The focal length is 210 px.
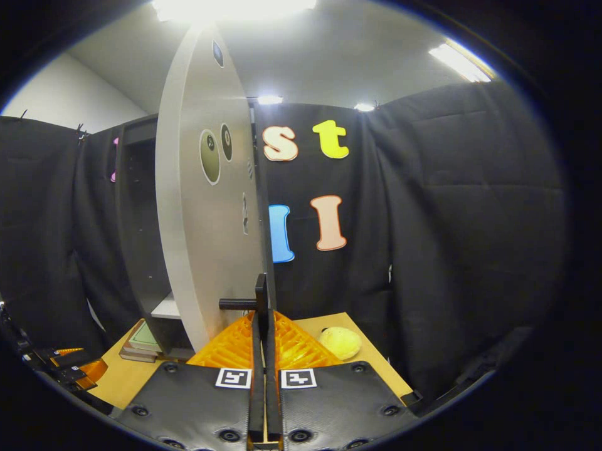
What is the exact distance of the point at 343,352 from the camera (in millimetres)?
585

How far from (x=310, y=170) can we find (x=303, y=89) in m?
0.769

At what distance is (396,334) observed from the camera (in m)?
0.888

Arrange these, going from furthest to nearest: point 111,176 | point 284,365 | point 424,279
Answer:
point 424,279
point 111,176
point 284,365

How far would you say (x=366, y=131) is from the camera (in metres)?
1.094

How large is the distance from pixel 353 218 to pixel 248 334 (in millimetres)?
1032

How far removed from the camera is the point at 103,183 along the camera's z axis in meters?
0.542

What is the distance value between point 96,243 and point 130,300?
0.346 metres

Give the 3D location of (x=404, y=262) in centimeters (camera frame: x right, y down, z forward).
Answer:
(55.4, 20.8, 94.1)

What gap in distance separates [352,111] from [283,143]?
0.600 metres

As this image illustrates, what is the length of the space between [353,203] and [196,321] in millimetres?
1058

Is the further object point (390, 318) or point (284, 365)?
point (390, 318)

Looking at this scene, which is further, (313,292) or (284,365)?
(313,292)

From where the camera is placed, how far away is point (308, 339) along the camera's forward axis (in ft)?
0.307

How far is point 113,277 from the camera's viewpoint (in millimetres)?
568

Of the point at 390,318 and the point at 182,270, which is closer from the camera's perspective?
the point at 182,270

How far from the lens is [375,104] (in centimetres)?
102.7

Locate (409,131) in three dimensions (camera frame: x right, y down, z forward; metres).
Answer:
(0.623, -0.568, 0.867)

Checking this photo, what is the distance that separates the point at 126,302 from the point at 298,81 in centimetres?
189.1

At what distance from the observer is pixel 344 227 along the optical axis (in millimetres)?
1055

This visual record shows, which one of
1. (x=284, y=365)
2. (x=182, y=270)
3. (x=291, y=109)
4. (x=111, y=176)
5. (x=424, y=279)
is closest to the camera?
(x=284, y=365)

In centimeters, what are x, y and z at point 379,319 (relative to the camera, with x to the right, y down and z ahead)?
(49.1, 60.8, 100.2)

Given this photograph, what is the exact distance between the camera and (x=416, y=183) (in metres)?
0.889
